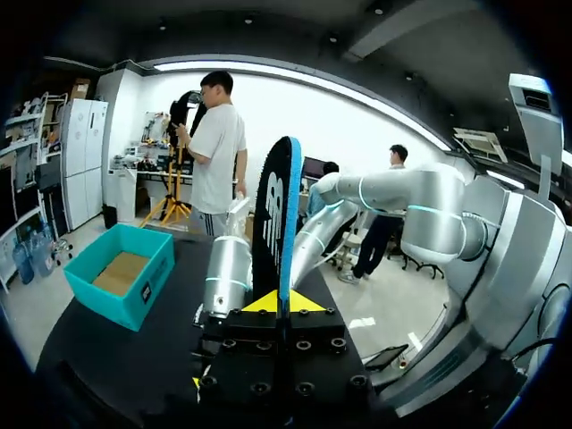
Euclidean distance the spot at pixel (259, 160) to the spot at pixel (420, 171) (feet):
9.2
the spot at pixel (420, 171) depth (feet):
0.9
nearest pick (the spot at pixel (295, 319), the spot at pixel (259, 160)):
spot at pixel (295, 319)
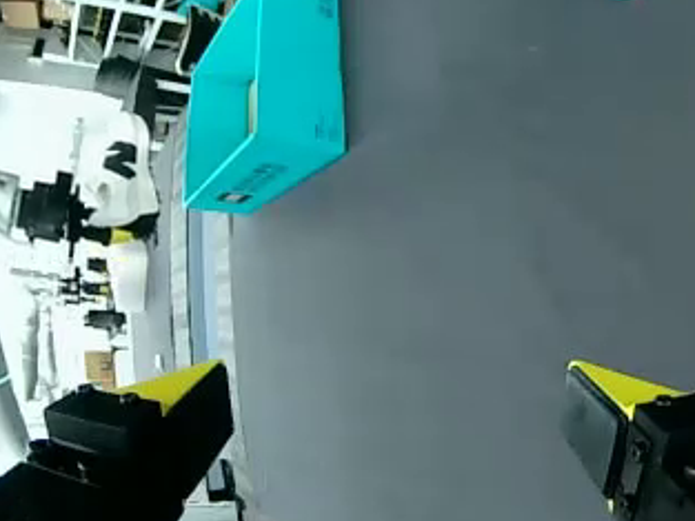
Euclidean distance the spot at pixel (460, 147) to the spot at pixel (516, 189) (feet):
0.3
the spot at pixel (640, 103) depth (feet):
1.0
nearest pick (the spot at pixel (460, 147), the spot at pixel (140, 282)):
spot at pixel (460, 147)
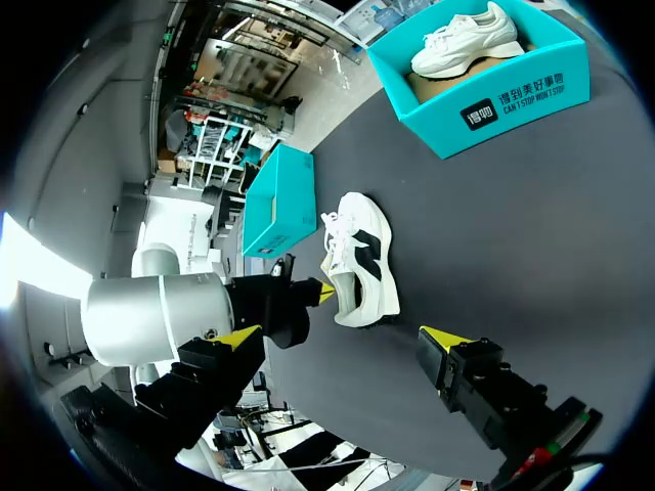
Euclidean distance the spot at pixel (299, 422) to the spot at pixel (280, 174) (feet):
6.8
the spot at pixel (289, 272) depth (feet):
1.0
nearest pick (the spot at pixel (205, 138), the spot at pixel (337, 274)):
spot at pixel (337, 274)
